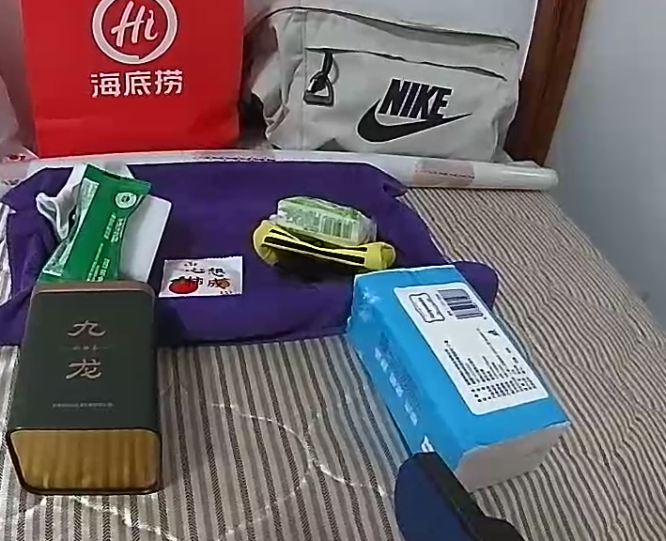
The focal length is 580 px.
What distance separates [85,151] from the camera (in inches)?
22.72

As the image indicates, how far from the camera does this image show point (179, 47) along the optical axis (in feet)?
1.788

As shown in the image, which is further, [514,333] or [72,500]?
[514,333]

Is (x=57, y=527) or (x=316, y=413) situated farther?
(x=316, y=413)

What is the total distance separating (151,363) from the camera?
29.8 centimetres

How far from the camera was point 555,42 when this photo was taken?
0.793 m

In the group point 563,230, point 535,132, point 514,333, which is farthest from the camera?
point 535,132

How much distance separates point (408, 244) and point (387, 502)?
251 mm

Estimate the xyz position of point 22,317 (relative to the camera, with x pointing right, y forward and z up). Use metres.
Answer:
(-0.204, 0.342, -0.031)

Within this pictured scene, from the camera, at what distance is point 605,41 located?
2.396 ft

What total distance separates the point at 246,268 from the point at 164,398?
5.85 inches

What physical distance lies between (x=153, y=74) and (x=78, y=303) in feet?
1.061

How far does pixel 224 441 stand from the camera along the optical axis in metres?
0.339

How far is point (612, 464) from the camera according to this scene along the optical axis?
38.7 centimetres

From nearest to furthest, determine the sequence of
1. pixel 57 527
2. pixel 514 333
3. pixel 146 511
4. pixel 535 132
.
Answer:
pixel 57 527
pixel 146 511
pixel 514 333
pixel 535 132

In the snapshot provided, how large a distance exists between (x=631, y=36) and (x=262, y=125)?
0.535 m

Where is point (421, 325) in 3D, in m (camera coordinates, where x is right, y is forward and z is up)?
(0.058, 0.372, -0.035)

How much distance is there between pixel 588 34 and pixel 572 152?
0.183 m

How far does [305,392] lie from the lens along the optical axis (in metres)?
0.387

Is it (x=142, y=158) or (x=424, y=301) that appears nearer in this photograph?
(x=424, y=301)

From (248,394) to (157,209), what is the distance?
16.7 centimetres

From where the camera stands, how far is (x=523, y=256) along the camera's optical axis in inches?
23.44

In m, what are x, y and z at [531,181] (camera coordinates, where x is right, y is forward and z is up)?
(0.262, 0.715, 0.113)
